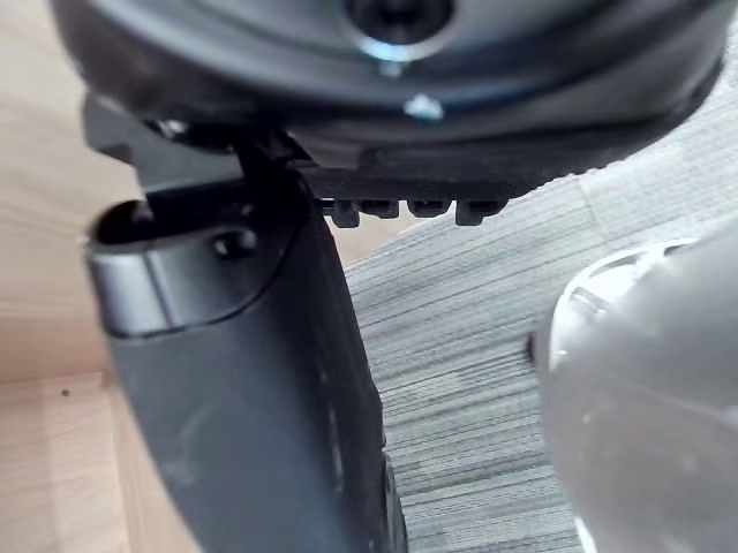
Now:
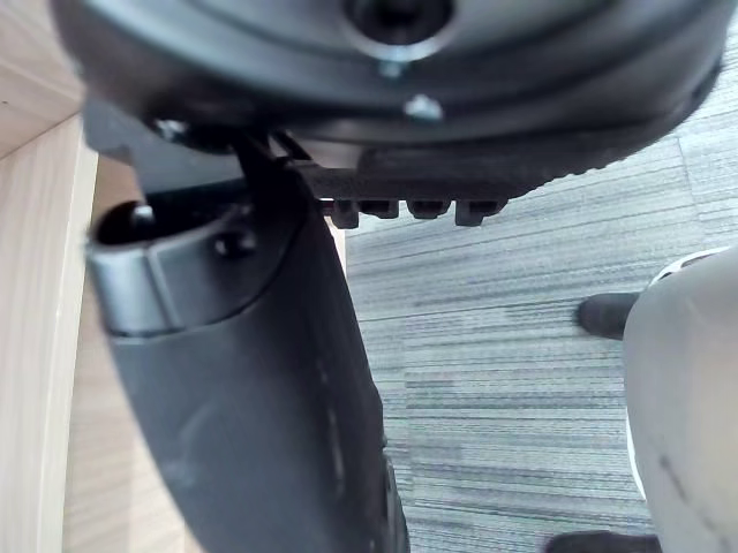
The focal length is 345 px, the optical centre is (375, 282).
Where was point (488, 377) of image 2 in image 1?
[455, 449]
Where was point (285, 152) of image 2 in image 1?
on the gripper
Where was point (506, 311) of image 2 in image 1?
[458, 376]
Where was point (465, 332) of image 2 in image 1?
[422, 405]
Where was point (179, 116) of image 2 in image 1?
on the gripper
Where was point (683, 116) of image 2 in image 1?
on the gripper
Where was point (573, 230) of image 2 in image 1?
[502, 283]
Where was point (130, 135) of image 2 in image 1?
on the gripper
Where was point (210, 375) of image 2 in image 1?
on the gripper
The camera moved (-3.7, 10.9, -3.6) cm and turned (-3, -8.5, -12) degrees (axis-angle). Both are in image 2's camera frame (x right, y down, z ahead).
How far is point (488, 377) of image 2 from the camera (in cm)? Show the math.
Match in image 1: (455, 449)
Lens distortion: small
With the camera's turn undone = (455, 449) rotated by (3, 8.5, 12) degrees = (472, 452)
Parallax in y = 452 - 377 = 75 px
Pixels from centre = 452 - 282 = 170 px
Depth = (focal length × move down - pixels from centre × move ahead) / parallax = (345 × 10.9 - 170 × (-3.6)) / 75 = (3760.5 - (-612)) / 75 = 4372.5 / 75 = 58.3 cm
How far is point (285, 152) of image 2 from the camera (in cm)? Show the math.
Match in image 1: it moves with the camera, so can't triangulate
Depth by eye ≈ 5.5 cm
